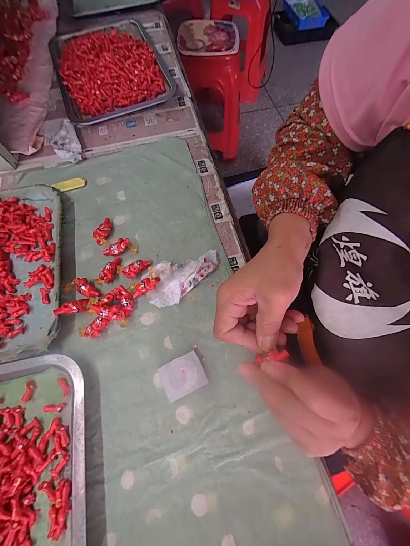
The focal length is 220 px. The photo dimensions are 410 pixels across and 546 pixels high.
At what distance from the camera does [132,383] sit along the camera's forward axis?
26.8cm

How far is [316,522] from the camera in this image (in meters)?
0.222

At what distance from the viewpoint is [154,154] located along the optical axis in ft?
1.287

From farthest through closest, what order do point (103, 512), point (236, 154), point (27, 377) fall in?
1. point (236, 154)
2. point (27, 377)
3. point (103, 512)

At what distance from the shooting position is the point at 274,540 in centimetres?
21.7

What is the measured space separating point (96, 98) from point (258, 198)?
1.261 feet

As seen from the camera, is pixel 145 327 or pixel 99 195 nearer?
pixel 145 327

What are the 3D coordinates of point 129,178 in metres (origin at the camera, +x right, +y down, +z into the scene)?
(-0.130, -0.161, 0.377)

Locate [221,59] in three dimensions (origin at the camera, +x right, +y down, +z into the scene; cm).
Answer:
(6.9, -89.3, 92.2)

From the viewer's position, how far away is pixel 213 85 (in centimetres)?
103.3

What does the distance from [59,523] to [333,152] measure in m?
0.499

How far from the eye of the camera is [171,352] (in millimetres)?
282

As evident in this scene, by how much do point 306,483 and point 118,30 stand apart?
2.915 ft

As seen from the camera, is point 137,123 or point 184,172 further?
point 137,123

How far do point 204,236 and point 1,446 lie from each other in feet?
1.110

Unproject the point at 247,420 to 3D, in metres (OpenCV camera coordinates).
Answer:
(0.049, 0.169, 0.253)

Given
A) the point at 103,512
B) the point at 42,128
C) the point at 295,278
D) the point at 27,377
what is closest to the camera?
the point at 295,278

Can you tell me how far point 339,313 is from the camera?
263 millimetres

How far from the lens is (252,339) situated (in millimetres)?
226

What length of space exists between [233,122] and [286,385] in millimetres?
1356

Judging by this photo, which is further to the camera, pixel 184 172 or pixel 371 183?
pixel 184 172

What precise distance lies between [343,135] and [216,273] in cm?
22.3

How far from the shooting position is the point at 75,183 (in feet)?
1.209
